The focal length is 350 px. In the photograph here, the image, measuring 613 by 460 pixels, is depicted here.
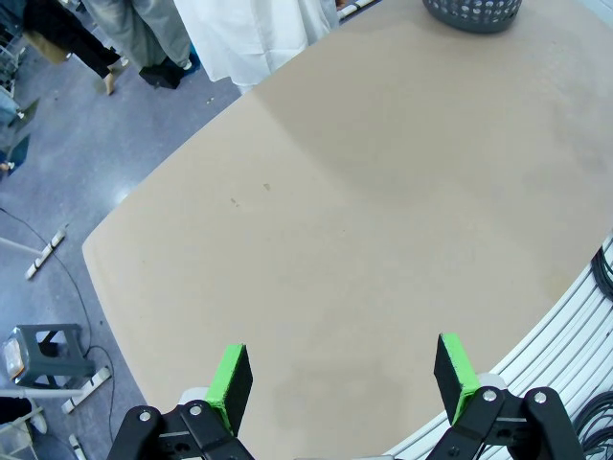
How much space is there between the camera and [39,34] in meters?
1.501

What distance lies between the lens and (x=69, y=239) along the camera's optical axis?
1777mm

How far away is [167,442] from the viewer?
8.8 cm

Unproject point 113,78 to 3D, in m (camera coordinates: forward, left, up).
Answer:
(2.000, 1.348, 1.098)

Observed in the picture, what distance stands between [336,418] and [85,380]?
5.716 feet

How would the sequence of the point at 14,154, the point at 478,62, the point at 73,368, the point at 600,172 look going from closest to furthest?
1. the point at 600,172
2. the point at 478,62
3. the point at 73,368
4. the point at 14,154

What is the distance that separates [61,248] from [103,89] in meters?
1.195

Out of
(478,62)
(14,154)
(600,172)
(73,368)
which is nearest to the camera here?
(600,172)

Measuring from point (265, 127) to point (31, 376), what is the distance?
163.0cm

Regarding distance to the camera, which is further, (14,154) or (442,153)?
(14,154)

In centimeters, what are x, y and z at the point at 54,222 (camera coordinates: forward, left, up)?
(186.1, 165.6, 7.6)

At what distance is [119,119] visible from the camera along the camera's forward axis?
193.2 cm

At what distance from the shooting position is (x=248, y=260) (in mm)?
495

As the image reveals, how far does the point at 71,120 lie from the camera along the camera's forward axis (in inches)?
83.09

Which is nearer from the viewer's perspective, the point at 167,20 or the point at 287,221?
the point at 287,221

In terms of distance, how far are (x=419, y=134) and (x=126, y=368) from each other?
5.382 ft

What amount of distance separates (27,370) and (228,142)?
152.1 cm

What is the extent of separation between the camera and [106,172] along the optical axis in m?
1.827

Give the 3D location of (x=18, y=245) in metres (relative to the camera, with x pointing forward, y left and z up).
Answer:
(1.595, 1.752, -0.070)

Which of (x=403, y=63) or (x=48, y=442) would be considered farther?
(x=48, y=442)

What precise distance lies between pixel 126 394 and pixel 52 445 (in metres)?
0.929

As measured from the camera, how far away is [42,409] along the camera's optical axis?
1.544 m

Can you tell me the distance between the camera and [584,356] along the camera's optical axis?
0.437 metres
